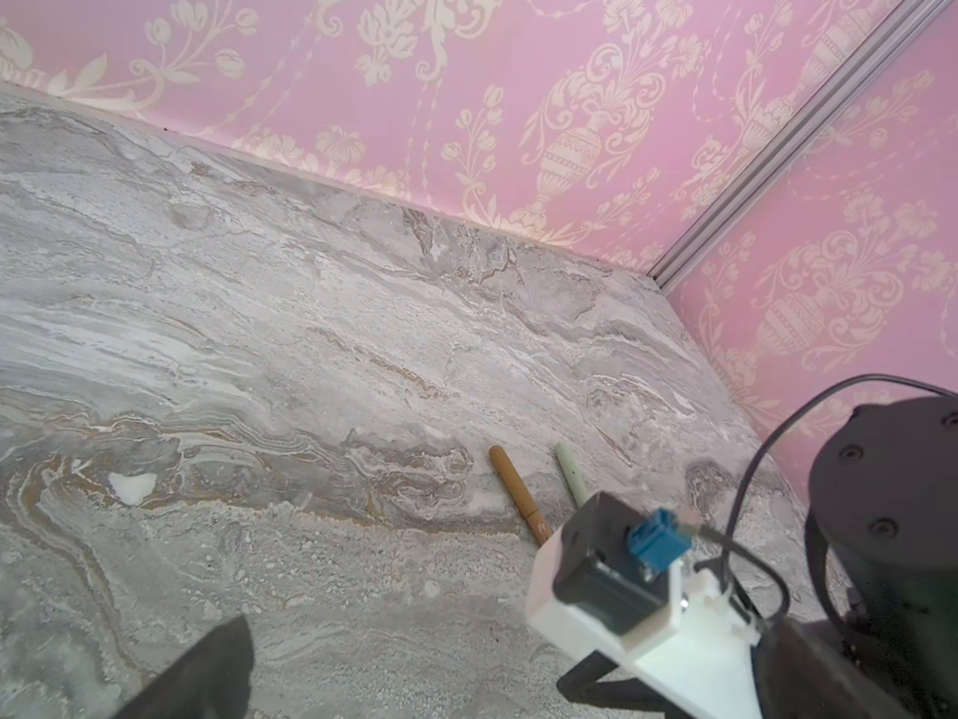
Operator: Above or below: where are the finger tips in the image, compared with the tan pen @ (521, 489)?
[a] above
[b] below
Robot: [b] below
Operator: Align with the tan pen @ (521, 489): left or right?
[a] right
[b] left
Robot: [a] right
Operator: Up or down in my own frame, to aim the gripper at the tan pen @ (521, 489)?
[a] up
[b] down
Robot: [b] down
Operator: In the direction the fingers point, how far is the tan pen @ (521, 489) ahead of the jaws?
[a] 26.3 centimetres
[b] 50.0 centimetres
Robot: [a] 26.3 centimetres
